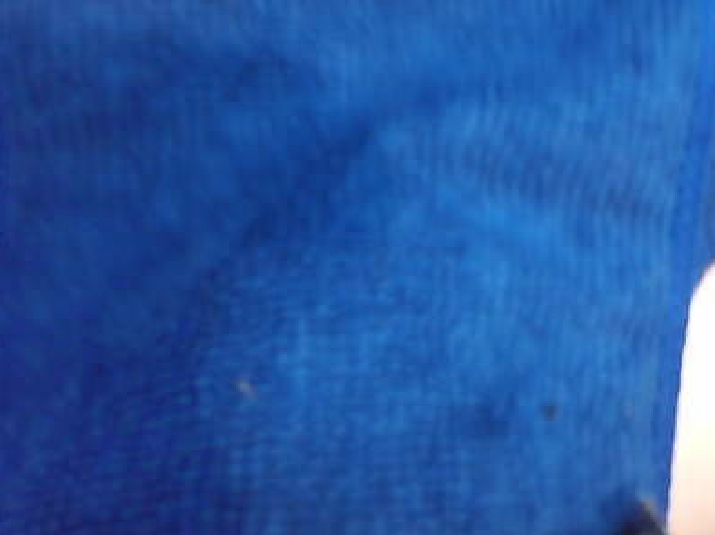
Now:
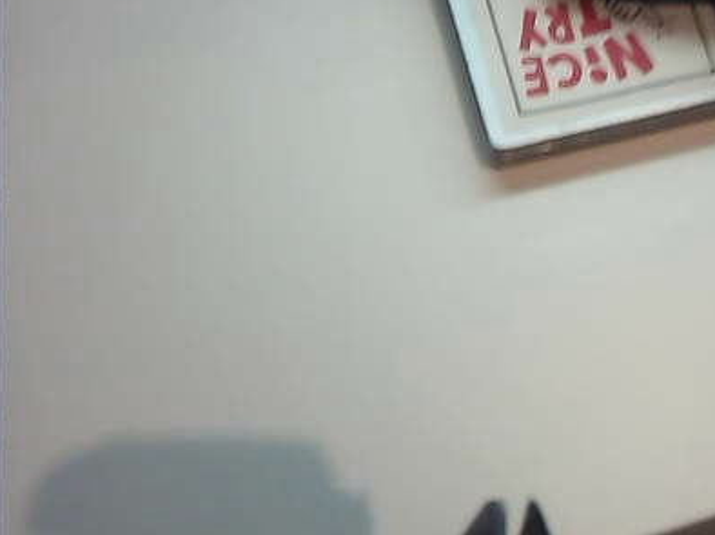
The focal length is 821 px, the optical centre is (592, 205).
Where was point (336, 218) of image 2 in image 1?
out of view
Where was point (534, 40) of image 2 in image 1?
out of view
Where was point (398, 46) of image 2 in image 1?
out of view
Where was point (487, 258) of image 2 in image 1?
out of view
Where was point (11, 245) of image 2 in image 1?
out of view
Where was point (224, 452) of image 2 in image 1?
out of view
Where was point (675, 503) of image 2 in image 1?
out of view
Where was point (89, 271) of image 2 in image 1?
out of view
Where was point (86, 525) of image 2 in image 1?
out of view
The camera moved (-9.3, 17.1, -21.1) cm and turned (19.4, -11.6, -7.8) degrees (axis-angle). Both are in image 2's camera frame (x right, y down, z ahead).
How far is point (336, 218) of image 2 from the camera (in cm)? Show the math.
Match in image 1: out of view, so can't triangulate
Depth by eye ~ 30.1 cm
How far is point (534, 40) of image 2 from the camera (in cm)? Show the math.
Match in image 1: out of view, so can't triangulate
Depth by eye ~ 31.0 cm
